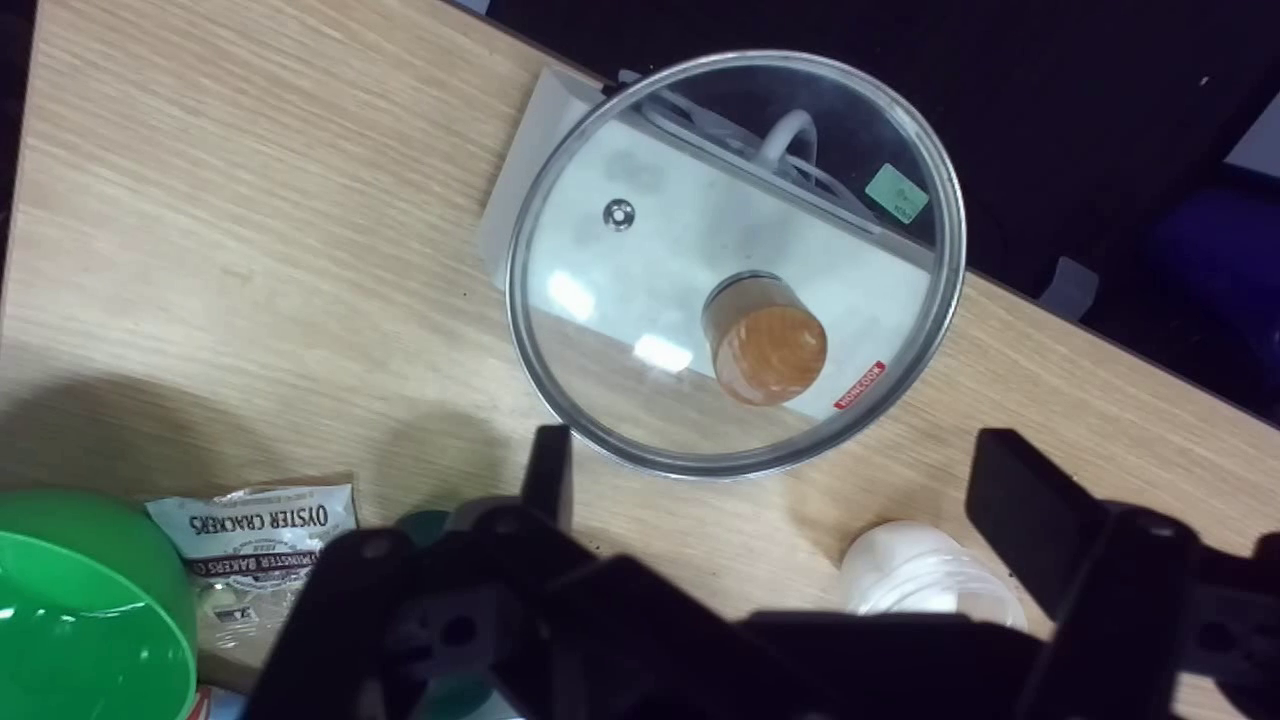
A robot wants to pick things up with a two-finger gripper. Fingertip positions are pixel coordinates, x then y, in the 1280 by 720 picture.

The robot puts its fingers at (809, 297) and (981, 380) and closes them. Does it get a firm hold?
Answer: No

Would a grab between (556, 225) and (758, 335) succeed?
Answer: No

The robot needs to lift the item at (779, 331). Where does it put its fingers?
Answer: [[678, 368], [829, 282]]

